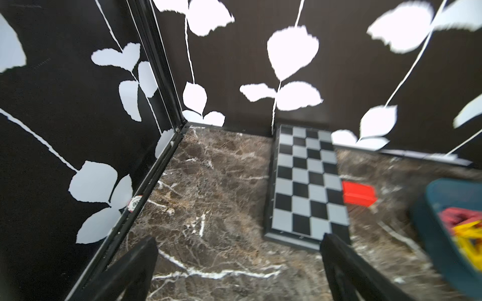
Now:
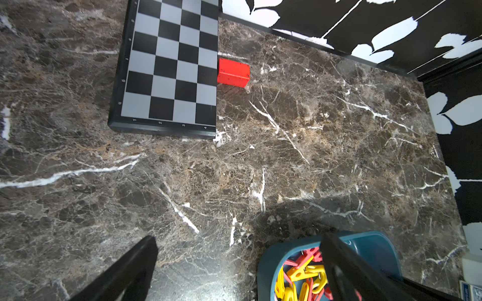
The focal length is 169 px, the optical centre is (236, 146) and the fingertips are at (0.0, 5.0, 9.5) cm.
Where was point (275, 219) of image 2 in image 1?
out of view
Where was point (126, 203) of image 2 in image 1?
out of view
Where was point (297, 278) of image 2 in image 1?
out of view
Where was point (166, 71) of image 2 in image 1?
[301, 193]
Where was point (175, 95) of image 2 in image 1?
[311, 213]
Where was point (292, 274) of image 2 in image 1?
out of view
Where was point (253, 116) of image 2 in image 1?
[389, 239]
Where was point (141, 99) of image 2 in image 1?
[285, 215]
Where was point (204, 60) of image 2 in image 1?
[329, 184]
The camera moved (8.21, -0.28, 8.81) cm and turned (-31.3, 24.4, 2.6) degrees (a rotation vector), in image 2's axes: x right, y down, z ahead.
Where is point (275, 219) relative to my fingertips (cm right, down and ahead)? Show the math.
Same point in image 1: out of view, so can't triangulate
Depth by eye ≈ 29.3 cm
Right of the camera ≈ 6.7 cm
Down from the camera ≈ 11.9 cm
Offset = (right, down, depth) - fingertips = (6.7, 11.9, 29.3) - (0.0, 5.0, 9.5) = (6.7, 6.9, 19.8) cm
Is that point where the fingertips would close? no
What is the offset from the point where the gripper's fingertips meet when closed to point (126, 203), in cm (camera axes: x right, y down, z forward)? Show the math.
Same point in image 1: out of view, so can't triangulate
Depth by eye ≈ 22.9 cm
Right of the camera ≈ -14.9 cm
Down from the camera ≈ 7.3 cm
Offset = (right, down, depth) - fingertips = (-14.9, 7.3, 22.9) - (0.0, 5.0, 9.5) = (-14.9, 2.3, 13.4) cm
Is that point where the fingertips would close? no
